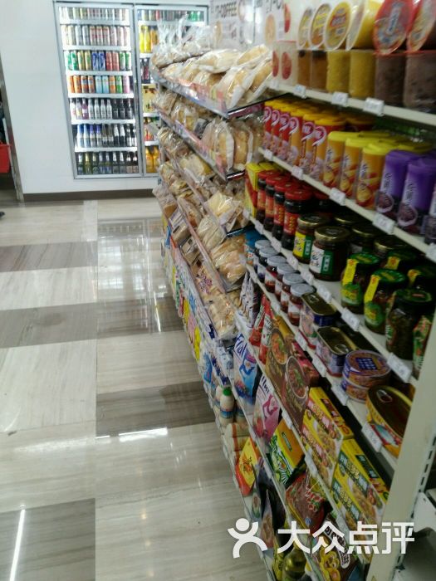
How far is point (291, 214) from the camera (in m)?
1.187
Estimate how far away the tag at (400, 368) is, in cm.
76.6
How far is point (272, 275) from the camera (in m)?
1.567
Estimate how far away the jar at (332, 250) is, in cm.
107.2
